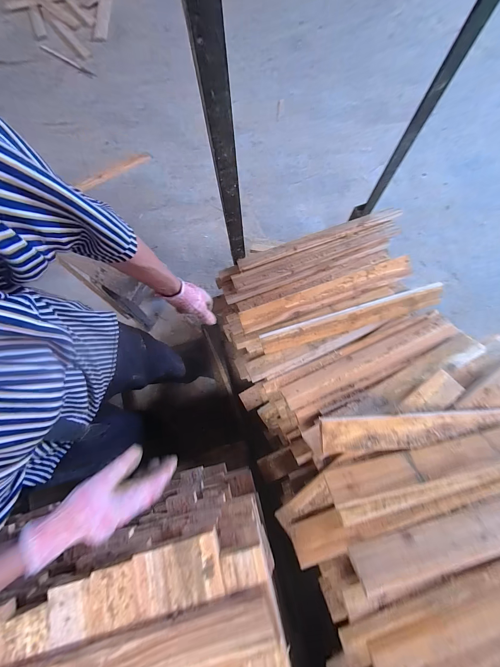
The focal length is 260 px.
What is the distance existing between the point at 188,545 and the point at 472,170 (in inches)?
79.85

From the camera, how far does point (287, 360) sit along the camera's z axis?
72.8 centimetres

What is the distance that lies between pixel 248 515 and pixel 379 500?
0.801 ft

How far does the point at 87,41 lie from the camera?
5.770 feet

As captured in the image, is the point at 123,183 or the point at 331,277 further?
the point at 123,183

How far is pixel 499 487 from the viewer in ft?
1.59

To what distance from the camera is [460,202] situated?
1395 mm

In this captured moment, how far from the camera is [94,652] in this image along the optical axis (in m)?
0.34

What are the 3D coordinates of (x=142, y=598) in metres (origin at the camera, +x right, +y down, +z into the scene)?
(-0.150, 0.372, 0.369)

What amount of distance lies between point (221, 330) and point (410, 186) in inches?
50.80

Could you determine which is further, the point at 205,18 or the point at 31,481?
the point at 31,481

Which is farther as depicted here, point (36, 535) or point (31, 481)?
point (31, 481)

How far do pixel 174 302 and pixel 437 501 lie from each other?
63.0cm

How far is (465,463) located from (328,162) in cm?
157.7

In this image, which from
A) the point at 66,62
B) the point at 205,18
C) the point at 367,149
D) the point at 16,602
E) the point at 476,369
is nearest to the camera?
the point at 205,18

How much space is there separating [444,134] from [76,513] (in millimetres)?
2214

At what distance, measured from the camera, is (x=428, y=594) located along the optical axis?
1.395 feet

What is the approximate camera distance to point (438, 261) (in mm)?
1346

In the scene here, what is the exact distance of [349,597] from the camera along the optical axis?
16.99 inches

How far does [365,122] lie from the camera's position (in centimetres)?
153.3

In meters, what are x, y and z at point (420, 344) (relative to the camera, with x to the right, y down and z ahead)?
(0.443, 0.029, 0.681)

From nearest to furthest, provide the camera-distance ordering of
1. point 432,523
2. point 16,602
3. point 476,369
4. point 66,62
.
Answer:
point 16,602 < point 432,523 < point 476,369 < point 66,62

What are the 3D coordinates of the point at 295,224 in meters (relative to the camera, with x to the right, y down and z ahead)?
(0.245, -0.579, 1.401)
